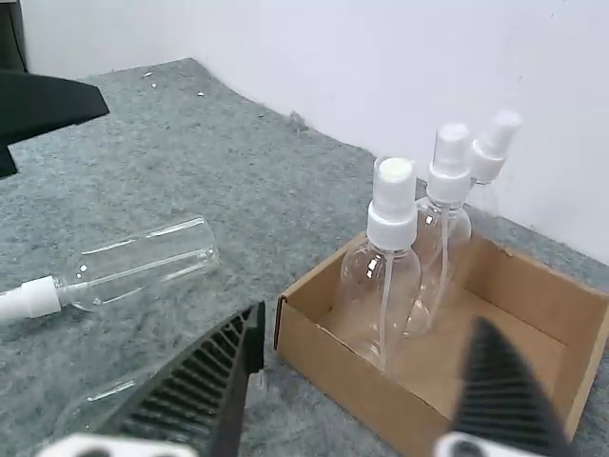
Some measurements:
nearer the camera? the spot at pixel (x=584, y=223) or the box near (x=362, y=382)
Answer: the box near (x=362, y=382)
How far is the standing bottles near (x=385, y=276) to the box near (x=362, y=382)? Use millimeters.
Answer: 58 mm
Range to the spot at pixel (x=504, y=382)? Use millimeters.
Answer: 92 mm
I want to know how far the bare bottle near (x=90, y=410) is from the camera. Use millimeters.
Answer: 234 mm
